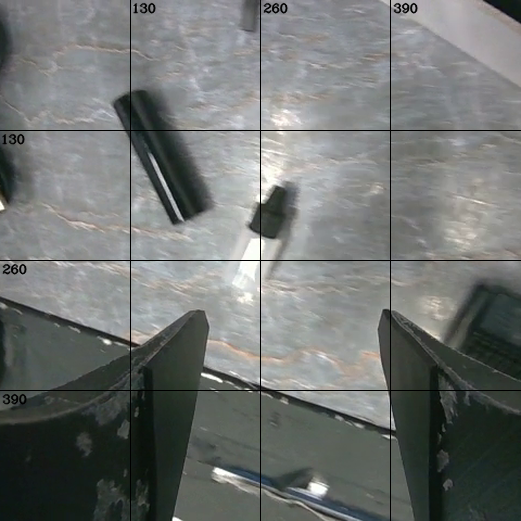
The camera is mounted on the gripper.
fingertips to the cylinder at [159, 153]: 11.2 centimeters
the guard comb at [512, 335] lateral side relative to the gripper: right
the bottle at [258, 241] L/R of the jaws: left
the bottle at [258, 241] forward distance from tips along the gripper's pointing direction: 5.8 centimeters
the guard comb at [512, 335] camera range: 19.5 centimeters
